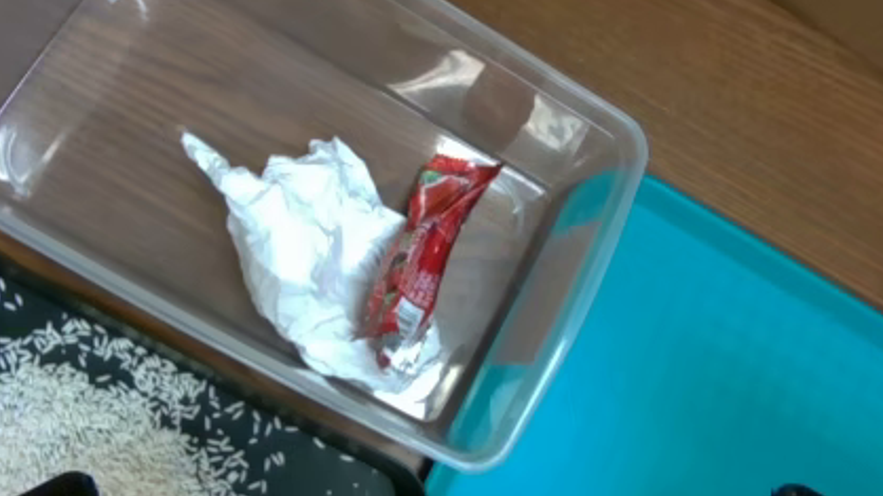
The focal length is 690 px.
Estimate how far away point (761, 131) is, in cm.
46.3
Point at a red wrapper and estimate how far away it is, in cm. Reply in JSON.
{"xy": [455, 180], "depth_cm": 39.2}
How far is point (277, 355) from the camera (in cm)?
36.5
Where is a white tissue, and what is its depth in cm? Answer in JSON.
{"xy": [313, 226], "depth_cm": 34.6}
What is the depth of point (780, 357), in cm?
43.5
